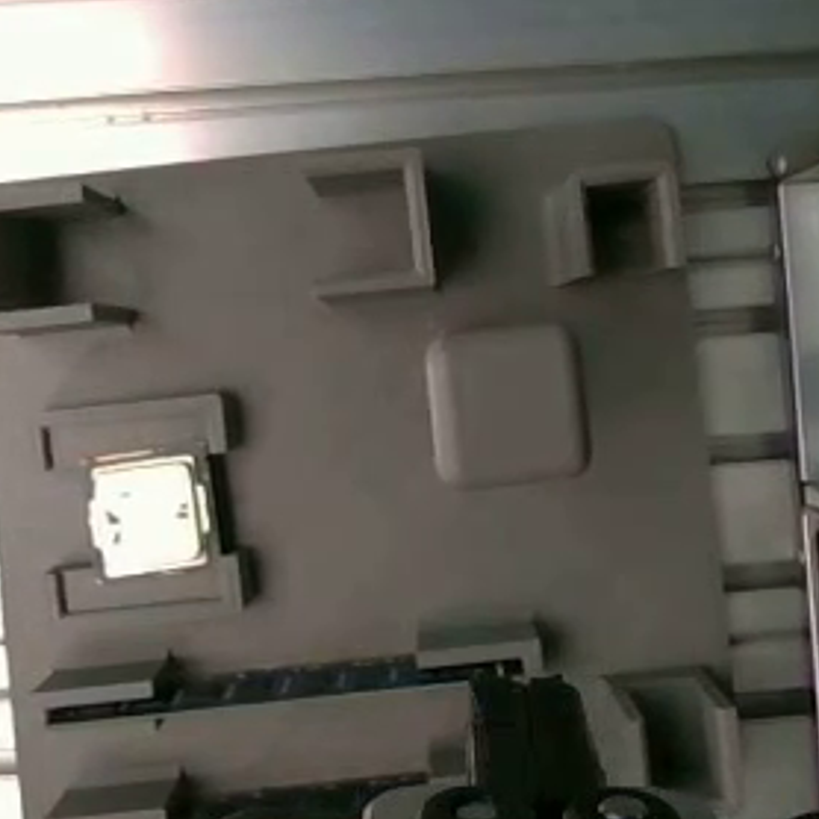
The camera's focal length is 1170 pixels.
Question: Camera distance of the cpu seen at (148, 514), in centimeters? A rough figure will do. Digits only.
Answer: 34

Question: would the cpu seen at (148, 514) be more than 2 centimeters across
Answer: Yep

